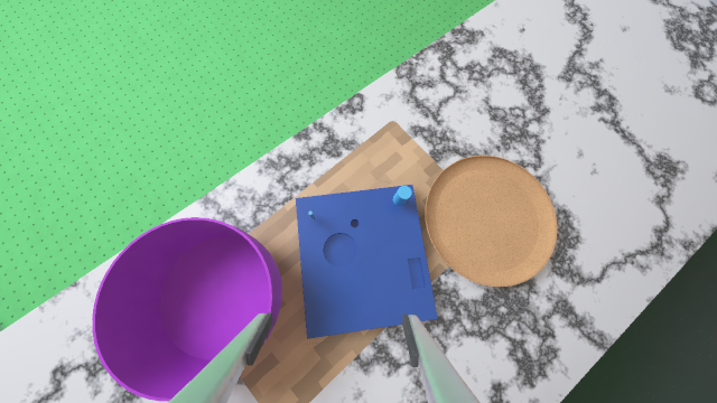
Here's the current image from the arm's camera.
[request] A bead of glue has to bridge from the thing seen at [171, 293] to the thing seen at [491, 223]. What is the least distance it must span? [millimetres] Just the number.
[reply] 205
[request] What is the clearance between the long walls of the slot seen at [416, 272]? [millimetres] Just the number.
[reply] 18
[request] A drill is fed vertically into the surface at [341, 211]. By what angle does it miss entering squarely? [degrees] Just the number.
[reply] 0
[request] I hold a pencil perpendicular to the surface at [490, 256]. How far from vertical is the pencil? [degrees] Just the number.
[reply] 0
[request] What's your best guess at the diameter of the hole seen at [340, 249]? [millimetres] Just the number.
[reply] 45
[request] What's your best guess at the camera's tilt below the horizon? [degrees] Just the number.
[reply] 76
